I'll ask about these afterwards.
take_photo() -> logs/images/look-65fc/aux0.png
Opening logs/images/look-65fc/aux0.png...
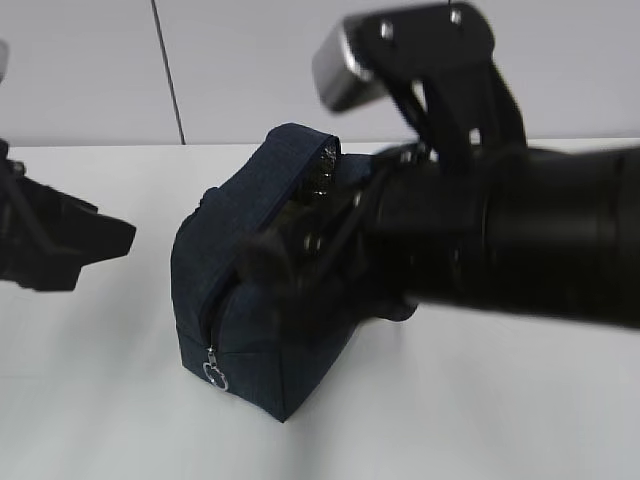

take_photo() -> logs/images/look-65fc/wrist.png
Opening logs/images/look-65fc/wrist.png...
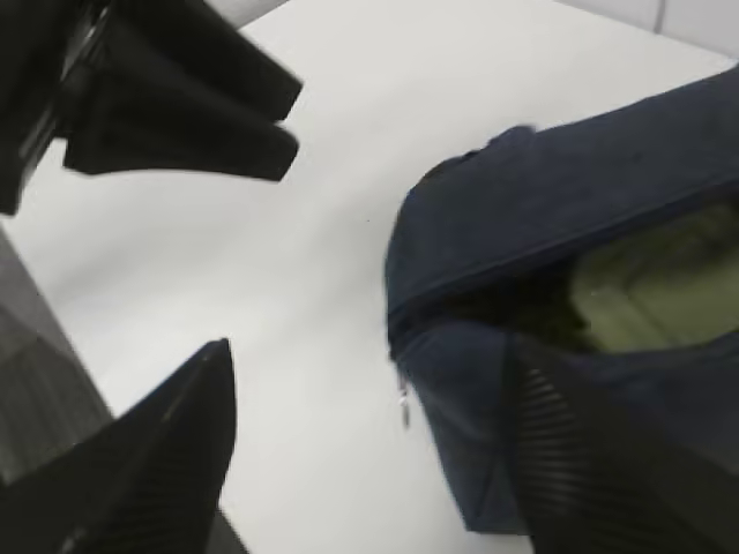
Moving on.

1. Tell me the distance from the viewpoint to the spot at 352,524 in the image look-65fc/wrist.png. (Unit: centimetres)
34.2
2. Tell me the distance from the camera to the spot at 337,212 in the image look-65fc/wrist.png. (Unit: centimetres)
51.3
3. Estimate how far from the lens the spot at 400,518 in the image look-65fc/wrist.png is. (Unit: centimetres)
33.8
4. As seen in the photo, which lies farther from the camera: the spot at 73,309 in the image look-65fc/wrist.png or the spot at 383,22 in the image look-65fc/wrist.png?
spot at 383,22 in the image look-65fc/wrist.png
